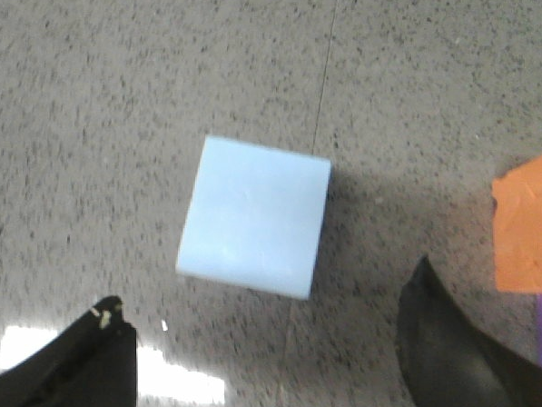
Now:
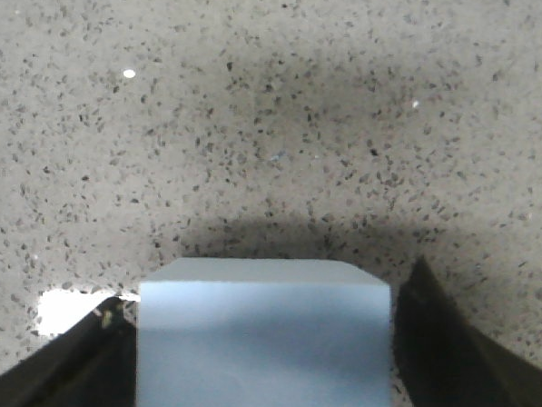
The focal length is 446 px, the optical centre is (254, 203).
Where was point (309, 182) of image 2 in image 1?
[78, 97]
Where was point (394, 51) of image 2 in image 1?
[144, 31]
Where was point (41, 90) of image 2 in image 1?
out of view
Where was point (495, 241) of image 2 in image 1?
[185, 144]
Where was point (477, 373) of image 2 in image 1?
on the gripper
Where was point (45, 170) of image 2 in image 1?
out of view
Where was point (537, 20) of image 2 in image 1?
[231, 24]
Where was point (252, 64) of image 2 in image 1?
[58, 28]
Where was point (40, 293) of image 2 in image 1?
out of view
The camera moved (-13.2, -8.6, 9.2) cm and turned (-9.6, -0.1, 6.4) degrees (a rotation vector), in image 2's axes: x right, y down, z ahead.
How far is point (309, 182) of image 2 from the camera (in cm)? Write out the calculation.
Same point in image 1: (78, 97)
Lens distortion: small
With the camera's turn undone = (78, 97) rotated by (9.6, 0.1, -6.4) degrees = (54, 36)
Shift in x = 54 - 309 = -255 px
Pixels from centre = 54 - 254 = -200 px
Depth = (focal length · move right - pixels from centre · move ahead) / shift = (446 · (-13.2) - (-200) · 9.2) / (-255) = (-5887.2 - (-1840)) / (-255) = -4047.2 / (-255) = 15.9 cm
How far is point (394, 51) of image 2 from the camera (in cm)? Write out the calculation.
Same point in image 1: (144, 31)
Lens distortion: small
With the camera's turn undone = (144, 31) rotated by (9.6, 0.1, -6.4) degrees = (111, -46)
Shift in x = 111 - 394 = -283 px
Pixels from centre = 111 - 254 = -143 px
Depth = (focal length · move right - pixels from centre · move ahead) / shift = (446 · (-13.2) - (-143) · 9.2) / (-283) = (-5887.2 - (-1315.6)) / (-283) = -4571.6 / (-283) = 16.2 cm
